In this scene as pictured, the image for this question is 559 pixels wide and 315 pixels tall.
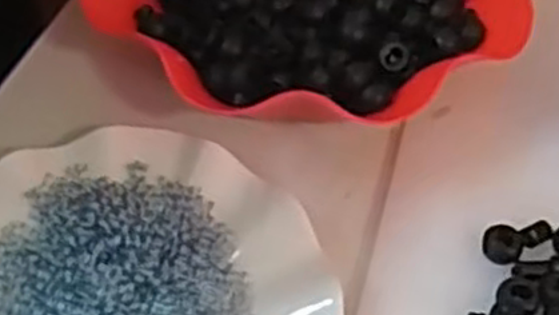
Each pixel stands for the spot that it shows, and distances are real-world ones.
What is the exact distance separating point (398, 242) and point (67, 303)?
0.500 ft

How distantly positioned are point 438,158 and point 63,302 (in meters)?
0.195

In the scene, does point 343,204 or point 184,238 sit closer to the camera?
point 184,238

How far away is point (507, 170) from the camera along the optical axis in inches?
17.74

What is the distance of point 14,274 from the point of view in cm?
39.4

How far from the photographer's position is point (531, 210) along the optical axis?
0.435m

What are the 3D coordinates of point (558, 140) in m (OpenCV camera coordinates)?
(0.138, -0.009, 0.464)

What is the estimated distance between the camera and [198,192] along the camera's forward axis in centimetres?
41.8

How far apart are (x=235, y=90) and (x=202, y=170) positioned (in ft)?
0.134

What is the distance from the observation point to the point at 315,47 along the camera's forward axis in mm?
430

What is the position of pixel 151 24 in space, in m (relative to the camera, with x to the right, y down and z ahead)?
(-0.065, -0.068, 0.457)

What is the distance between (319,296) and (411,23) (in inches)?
5.99

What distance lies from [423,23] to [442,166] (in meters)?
0.073

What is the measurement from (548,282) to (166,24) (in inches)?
8.61

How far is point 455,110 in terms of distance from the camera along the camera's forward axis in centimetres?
47.5

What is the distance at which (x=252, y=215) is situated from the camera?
0.419 metres

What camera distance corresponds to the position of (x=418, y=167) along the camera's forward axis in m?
0.452

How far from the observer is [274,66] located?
0.434 metres

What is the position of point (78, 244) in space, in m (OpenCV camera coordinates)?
(-0.088, 0.038, 0.393)
